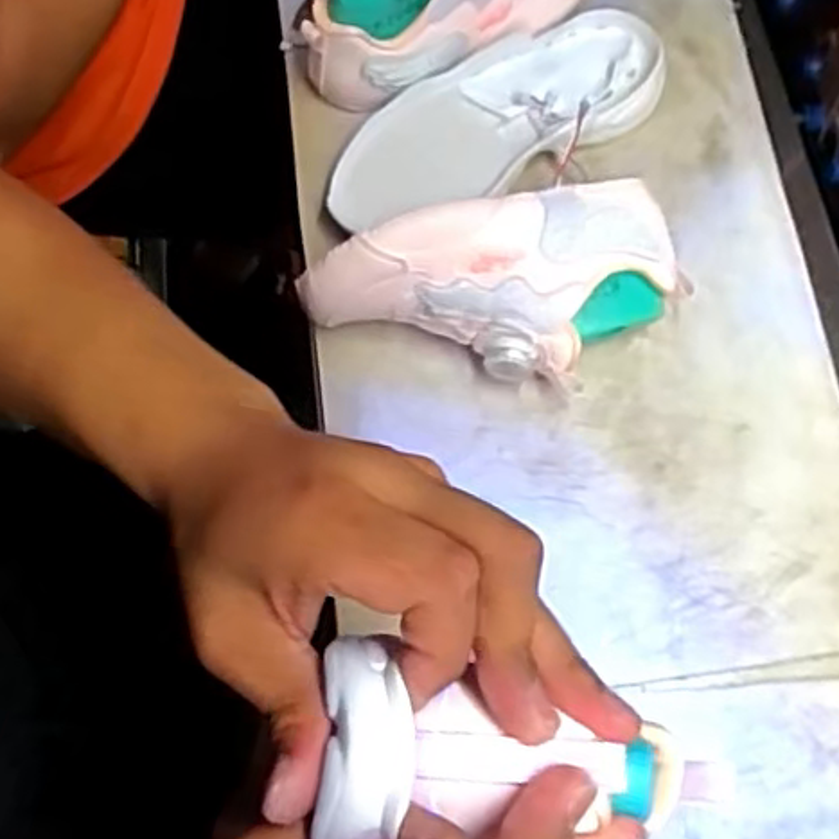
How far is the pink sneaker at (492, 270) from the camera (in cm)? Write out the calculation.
Edges: (306, 313), (676, 258)
Actual span across the view ≈ 18.7 cm
Apparent span = √((676 − 306)² + (313 − 258)²) = 374 px
Focal length ≈ 1020 px
Distance = focal length × actual span / apparent span = 1020 × 18.7 / 374 = 51.0 cm
